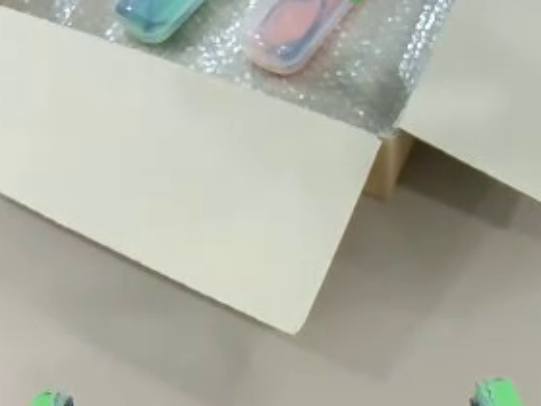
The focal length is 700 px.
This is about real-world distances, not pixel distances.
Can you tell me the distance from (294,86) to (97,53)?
158mm

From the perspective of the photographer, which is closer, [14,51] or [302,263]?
[302,263]

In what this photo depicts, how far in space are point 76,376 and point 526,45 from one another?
1.279 ft

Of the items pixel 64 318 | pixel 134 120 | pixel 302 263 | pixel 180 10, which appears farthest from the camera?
pixel 180 10

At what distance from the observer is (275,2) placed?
0.58 meters

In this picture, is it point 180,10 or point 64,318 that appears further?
point 180,10

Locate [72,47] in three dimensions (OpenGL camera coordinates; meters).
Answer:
(-0.141, 0.111, -0.479)

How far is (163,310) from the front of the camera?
19.65 inches

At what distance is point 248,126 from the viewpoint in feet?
1.44

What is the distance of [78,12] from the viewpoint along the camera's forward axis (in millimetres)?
604

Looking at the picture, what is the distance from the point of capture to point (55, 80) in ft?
1.57

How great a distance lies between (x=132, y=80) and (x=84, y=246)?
0.14m

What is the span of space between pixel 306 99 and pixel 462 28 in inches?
5.85

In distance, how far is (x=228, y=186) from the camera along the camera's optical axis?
434 millimetres

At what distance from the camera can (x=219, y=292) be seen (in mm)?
425

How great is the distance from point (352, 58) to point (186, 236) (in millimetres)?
212

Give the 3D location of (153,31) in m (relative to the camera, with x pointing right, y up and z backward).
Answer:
(-0.097, 0.143, -0.568)

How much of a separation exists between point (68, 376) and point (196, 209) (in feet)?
0.55

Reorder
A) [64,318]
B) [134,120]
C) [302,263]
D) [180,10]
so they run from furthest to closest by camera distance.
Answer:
[180,10]
[64,318]
[134,120]
[302,263]

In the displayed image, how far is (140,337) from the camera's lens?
19.46 inches

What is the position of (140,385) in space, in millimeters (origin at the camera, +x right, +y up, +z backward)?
(-93, -130, -481)

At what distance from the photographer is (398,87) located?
20.88 inches

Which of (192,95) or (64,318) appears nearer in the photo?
(192,95)
